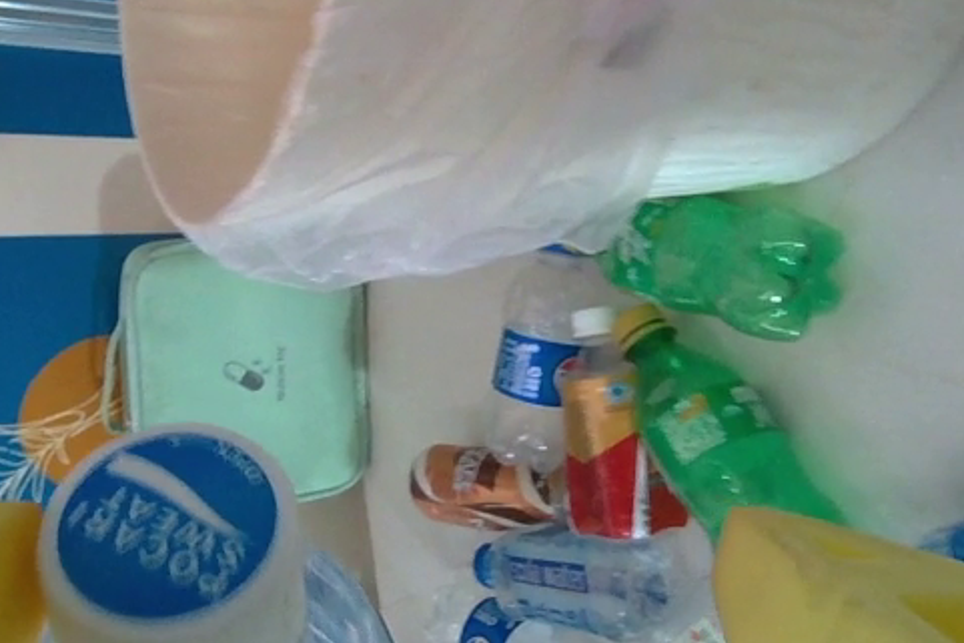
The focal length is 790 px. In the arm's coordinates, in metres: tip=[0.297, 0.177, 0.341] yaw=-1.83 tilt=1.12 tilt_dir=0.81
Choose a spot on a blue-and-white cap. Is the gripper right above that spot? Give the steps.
Blue-and-white cap: pixel (163, 553)
Going straight down, the gripper lands at: (386, 544)
Gap right in the picture ≈ 0.001 m
Gap up in the picture ≈ 0.003 m
Picture right, in the arm's axes = (cos(yaw), sin(yaw)) = (cos(-1.83), sin(-1.83)) = (-0.256, -0.967)
Picture up, in the arm's axes = (-sin(yaw), cos(yaw)) = (0.967, -0.256)
Move = gap right · picture right + gap up · picture up = 0.001 · (-0.256, -0.967) + 0.003 · (0.967, -0.256) = (0.003, -0.002) m
Goal = tip + move = (0.297, 0.177) + (0.003, -0.002) = (0.300, 0.175) m
Distance to move = √(0.003² + (-0.002)²) = 0.004 m
Lined up (within 0.02 m)? 0.004 < 0.02, so yes
